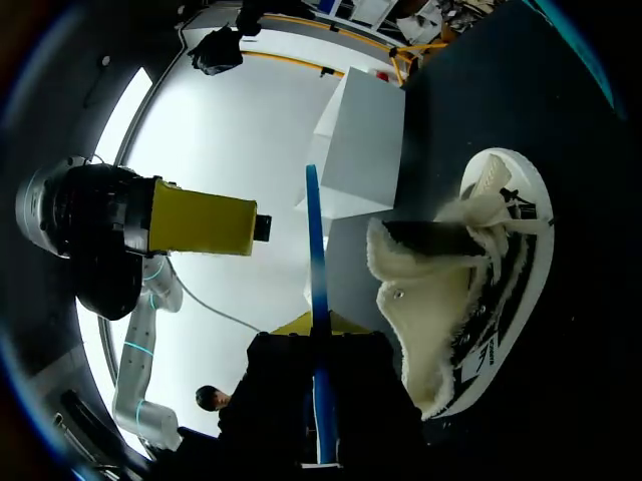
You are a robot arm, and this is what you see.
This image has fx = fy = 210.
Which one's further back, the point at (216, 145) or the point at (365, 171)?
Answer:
point at (216, 145)
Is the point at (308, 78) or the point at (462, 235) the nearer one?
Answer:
point at (462, 235)
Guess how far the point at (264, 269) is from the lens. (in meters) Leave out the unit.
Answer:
1.54
